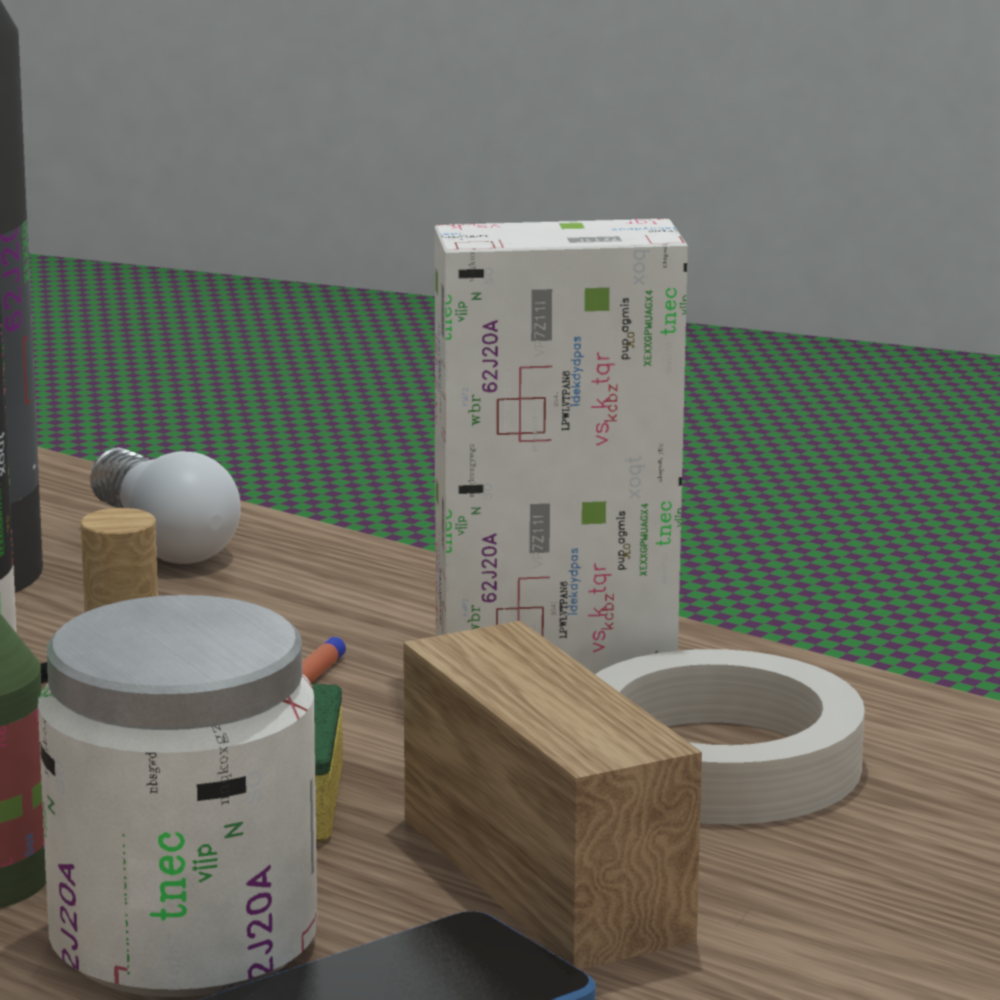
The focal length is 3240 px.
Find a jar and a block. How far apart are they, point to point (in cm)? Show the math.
Jar: at (178, 795), depth ≈ 100.0 cm
Block: at (552, 793), depth ≈ 104.2 cm
Difference across the image ≈ 11.6 cm
Depth difference = 104.2 - 100.0 = 4.2 cm
Total distance = √(difference across the image² + depth difference²) = √(11.6² + 4.2²) = 12.3 cm
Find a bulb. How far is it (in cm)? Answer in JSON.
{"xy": [175, 499], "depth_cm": 137.0}
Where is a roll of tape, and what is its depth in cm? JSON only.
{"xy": [760, 702], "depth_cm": 123.0}
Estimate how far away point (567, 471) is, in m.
1.22
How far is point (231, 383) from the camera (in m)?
3.83
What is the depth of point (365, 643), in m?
1.31
